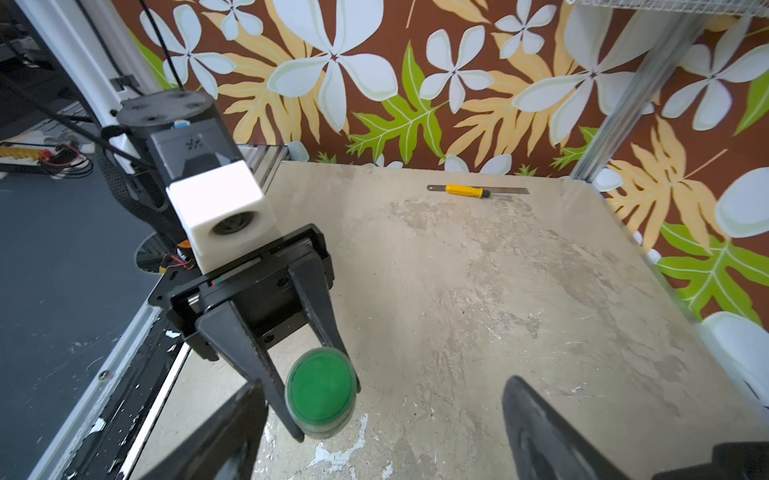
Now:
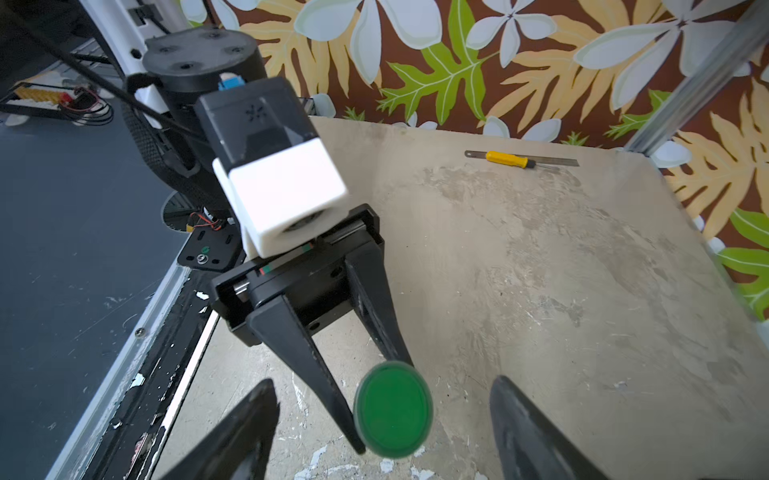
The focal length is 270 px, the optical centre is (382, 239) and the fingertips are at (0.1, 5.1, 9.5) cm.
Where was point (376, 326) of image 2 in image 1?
[315, 323]
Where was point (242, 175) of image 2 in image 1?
[179, 187]
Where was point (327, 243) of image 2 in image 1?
[274, 257]
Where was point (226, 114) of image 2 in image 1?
[170, 145]
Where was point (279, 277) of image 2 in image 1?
[228, 285]
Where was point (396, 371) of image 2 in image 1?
[326, 356]
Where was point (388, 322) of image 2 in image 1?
[326, 319]
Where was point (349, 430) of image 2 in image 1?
[285, 414]
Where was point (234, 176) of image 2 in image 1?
[172, 188]
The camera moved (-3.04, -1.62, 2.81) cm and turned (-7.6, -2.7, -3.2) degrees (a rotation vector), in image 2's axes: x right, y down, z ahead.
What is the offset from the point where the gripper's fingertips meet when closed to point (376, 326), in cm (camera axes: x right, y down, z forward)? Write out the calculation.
Same point in image 1: (315, 323)
Lens distortion: small
With the camera's turn undone = (315, 323) rotated by (7.6, 2.7, 3.2) degrees = (327, 281)
Shift in x = 327 - 376 = -49 px
Pixels from centre = 327 - 382 = -55 px
Depth = (focal length · move right - pixels from centre · move ahead) / shift = (270 · (-3.04) - (-55) · 2.81) / (-49) = (-820.8 - (-154.55)) / (-49) = -666.25 / (-49) = 13.6 cm
Right of the camera ≈ -0.3 cm
Down from the camera ≈ 4.1 cm
From the fingertips = (right, down, depth) - fingertips = (-0.3, 4.1, 13.6) - (0.1, 5.1, 9.5) = (-0.4, -1.0, 4.1) cm
Between the fingers? no
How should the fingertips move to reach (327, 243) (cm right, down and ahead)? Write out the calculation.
Same point in image 1: (274, 257)
Lens distortion: small
With the camera's turn undone = (274, 257) rotated by (7.6, 2.7, 3.2) degrees = (289, 216)
Shift in x = 289 - 327 = -38 px
Pixels from centre = 289 - 382 = -93 px
Depth = (focal length · move right - pixels from centre · move ahead) / shift = (270 · (-3.04) - (-93) · 2.81) / (-38) = (-820.8 - (-261.33)) / (-38) = -559.47 / (-38) = 14.7 cm
Right of the camera = (x - centre x) · depth / focal length = (327 - 382) · 14.7 / 270 = -3.0 cm
Down from the camera = (y - centre y) · depth / focal length = (243 - 239) · 14.7 / 270 = 0.2 cm
From the fingertips = (right, down, depth) - fingertips = (-3.0, 0.2, 14.7) - (0.1, 5.1, 9.5) = (-3.1, -4.9, 5.2) cm
Between the fingers? no
